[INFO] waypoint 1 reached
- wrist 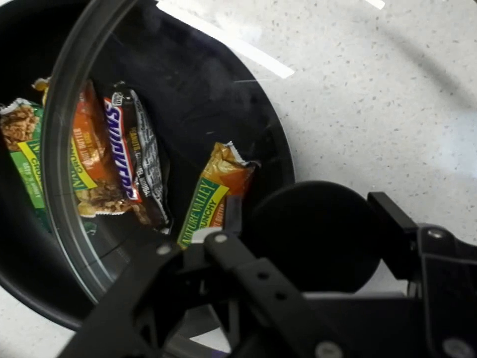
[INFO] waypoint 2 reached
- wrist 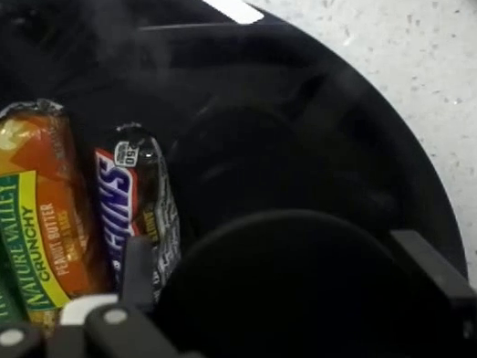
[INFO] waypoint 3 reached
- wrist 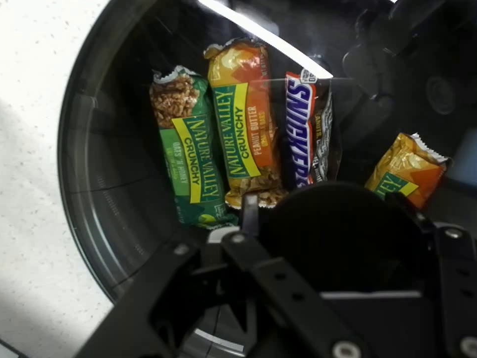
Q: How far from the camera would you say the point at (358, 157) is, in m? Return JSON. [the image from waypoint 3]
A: {"result_m": 0.273}
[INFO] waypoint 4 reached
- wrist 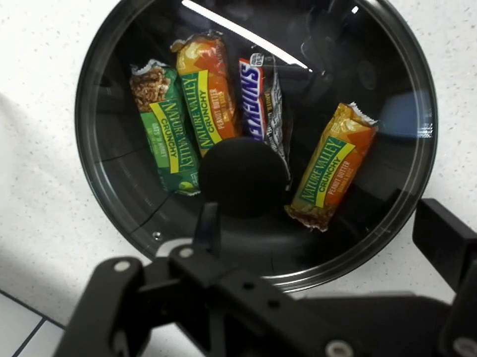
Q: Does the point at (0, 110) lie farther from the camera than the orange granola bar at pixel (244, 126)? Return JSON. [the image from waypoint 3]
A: {"result": true}
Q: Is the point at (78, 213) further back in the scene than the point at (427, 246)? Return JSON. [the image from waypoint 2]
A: {"result": true}
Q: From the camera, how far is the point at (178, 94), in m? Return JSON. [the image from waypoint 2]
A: {"result_m": 0.290}
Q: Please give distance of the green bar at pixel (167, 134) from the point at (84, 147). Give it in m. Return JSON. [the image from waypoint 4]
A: {"result_m": 0.068}
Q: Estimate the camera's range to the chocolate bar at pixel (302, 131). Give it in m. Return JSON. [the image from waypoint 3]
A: {"result_m": 0.242}
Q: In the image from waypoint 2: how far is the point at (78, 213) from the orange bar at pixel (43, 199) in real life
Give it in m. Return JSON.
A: {"result_m": 0.017}
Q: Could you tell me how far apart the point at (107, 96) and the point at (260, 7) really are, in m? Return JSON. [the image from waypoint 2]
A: {"result_m": 0.075}
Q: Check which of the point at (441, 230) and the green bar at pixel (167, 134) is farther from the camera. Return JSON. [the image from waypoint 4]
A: {"result": "green bar at pixel (167, 134)"}
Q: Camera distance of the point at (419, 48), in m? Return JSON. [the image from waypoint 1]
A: {"result_m": 0.265}
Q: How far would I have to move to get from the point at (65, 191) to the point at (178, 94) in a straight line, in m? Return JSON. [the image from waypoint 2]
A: {"result_m": 0.065}
